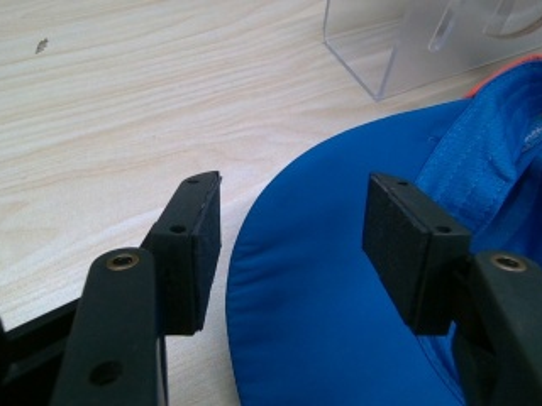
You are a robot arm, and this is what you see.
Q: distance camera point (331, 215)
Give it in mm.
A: ~134 millimetres
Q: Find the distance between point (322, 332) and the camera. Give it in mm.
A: ~133 millimetres
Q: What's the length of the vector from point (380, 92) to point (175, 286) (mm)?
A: ~175 millimetres
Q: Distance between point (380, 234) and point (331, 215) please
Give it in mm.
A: ~37 millimetres
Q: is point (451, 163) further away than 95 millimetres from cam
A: yes
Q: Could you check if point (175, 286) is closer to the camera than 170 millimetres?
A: yes
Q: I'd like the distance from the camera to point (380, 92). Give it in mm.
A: ~209 millimetres
